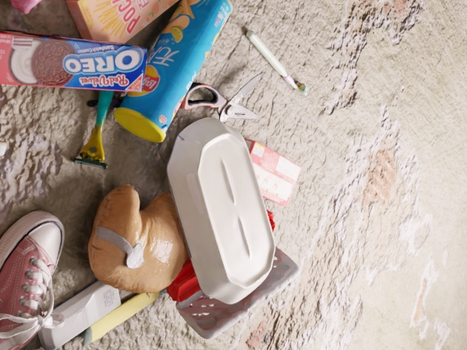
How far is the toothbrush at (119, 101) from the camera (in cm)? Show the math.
Opposite edges: (86, 102), (184, 104)
Real size across the line of sight ≈ 13.1 cm
Size in pixels = √((184 - 86)² + (104 - 102)²) = 98 px
Focal length ≈ 690 px
Depth = focal length × real size / size in pixels = 690 × 13.1 / 98 = 92.2 cm
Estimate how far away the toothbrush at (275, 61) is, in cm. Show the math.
Opposite edges: (242, 28), (306, 94)
Real size across the line of sight ≈ 14.7 cm
Size in pixels = √((306 - 242)² + (94 - 28)²) = 92 px
Depth = focal length × real size / size in pixels = 690 × 14.7 / 92 = 110.2 cm
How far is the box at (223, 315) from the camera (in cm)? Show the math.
Opposite edges: (185, 322), (281, 250)
Real size across the line of sight ≈ 17.8 cm
Size in pixels = √((281 - 185)² + (322 - 250)²) = 120 px
Depth = focal length × real size / size in pixels = 690 × 17.8 / 120 = 102.3 cm
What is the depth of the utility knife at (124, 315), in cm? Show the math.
Opposite edges: (82, 343), (157, 292)
Real size across the line of sight ≈ 12.8 cm
Size in pixels = √((157 - 82)² + (343 - 292)²) = 91 px
Depth = focal length × real size / size in pixels = 690 × 12.8 / 91 = 97.1 cm
